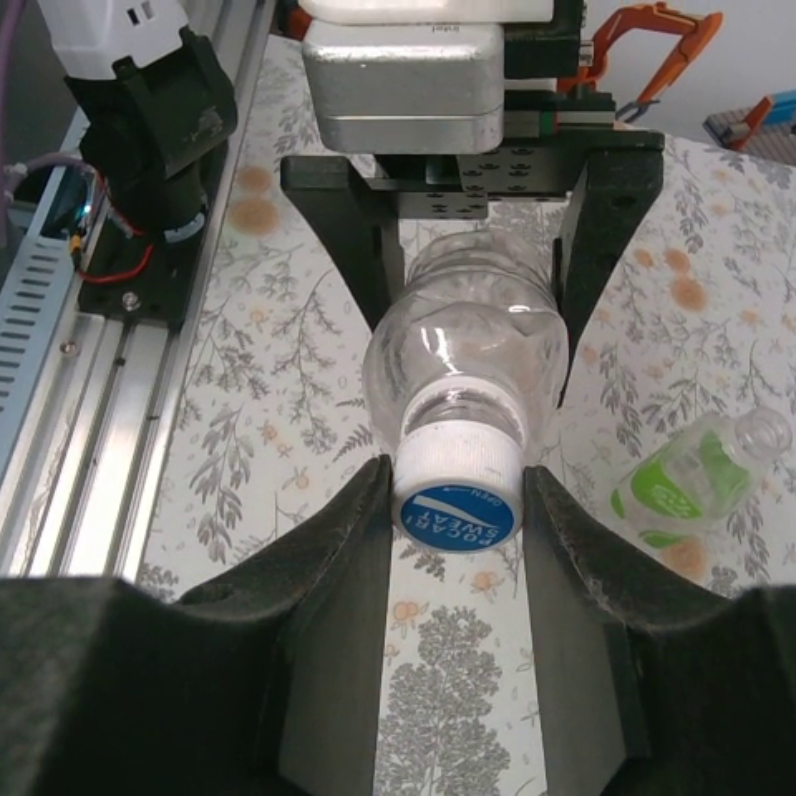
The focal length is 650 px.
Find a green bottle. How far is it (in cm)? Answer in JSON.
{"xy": [690, 475], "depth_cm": 39.9}
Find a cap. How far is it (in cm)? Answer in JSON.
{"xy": [455, 481], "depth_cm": 13.6}
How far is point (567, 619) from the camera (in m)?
0.087
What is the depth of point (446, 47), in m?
0.129
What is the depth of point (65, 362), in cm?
44.0
